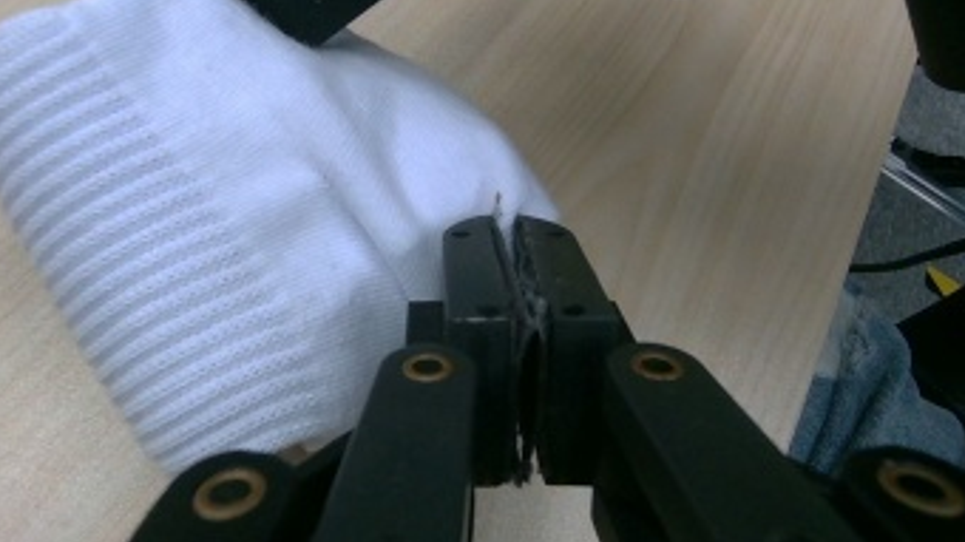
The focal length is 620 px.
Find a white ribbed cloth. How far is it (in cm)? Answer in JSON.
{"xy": [234, 174], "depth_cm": 9.3}
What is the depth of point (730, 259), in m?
0.156
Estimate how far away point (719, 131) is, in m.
0.172
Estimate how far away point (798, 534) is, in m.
0.047
